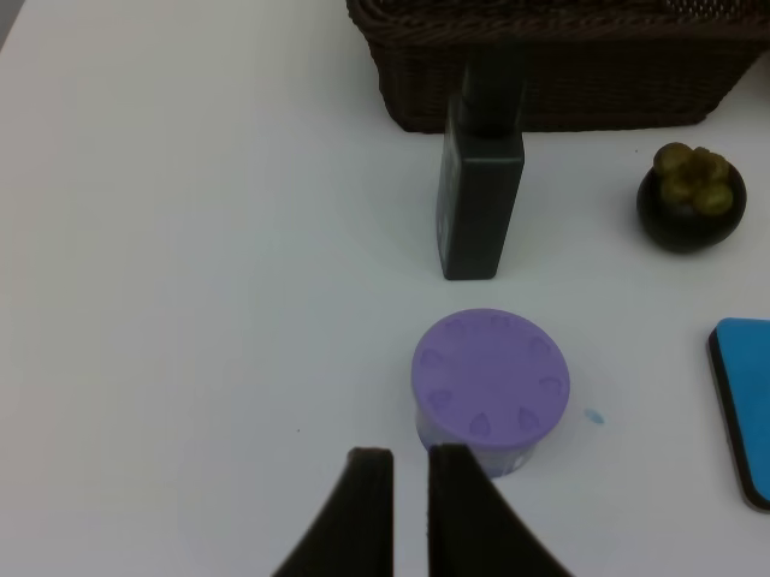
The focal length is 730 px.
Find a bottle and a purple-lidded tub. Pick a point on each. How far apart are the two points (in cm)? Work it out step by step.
Bottle: at (483, 165), depth ≈ 36.9 cm
Purple-lidded tub: at (490, 378), depth ≈ 35.0 cm
Offset across the image ≈ 10.5 cm
Depth offset = 36.9 − 35.0 = 1.9 cm
Total distance = √(offset across the image² + depth offset²) = √(10.5² + 1.9²) = 10.7 cm
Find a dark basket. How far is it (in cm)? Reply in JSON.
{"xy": [610, 63], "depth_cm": 46.3}
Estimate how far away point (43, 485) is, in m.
0.37
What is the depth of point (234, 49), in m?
0.58
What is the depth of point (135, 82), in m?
0.55
